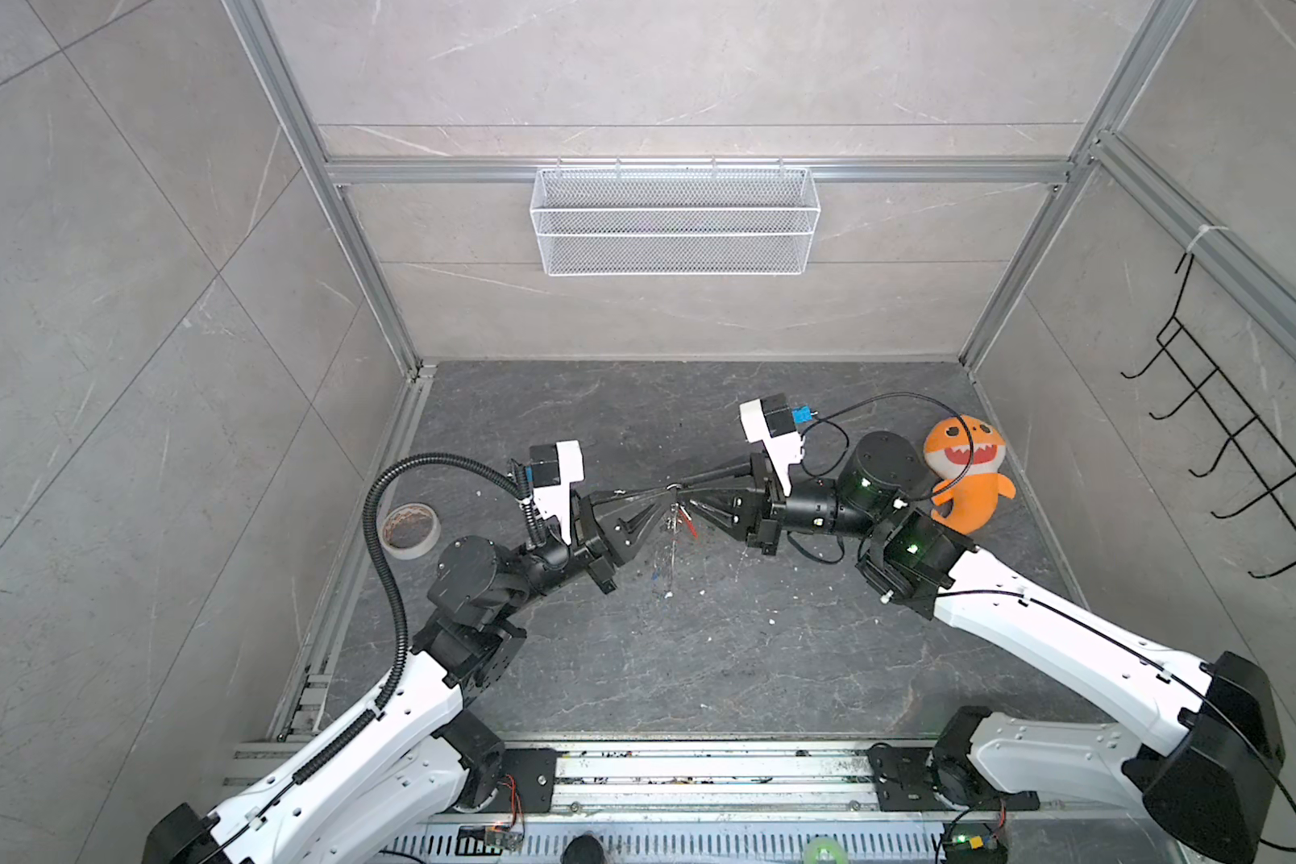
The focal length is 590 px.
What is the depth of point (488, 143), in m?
0.913
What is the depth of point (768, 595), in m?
0.917
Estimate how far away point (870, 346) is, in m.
1.242
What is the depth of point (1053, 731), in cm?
57.0
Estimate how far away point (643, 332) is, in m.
1.209
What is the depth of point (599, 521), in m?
0.552
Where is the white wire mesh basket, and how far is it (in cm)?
(620, 234), 94.6 cm
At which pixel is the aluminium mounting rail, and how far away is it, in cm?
(640, 803), 74.3 cm
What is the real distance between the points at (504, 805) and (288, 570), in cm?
47.4
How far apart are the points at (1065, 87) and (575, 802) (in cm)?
119.5
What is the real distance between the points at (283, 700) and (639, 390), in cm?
76.2
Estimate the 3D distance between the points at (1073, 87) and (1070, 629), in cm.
79.8
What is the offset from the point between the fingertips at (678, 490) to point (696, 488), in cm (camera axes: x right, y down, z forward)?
1.8, -0.4, -1.8
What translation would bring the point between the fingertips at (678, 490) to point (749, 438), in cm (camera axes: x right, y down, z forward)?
6.6, -5.5, -4.8
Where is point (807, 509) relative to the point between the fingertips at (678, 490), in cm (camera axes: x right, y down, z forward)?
12.4, 1.5, -2.8
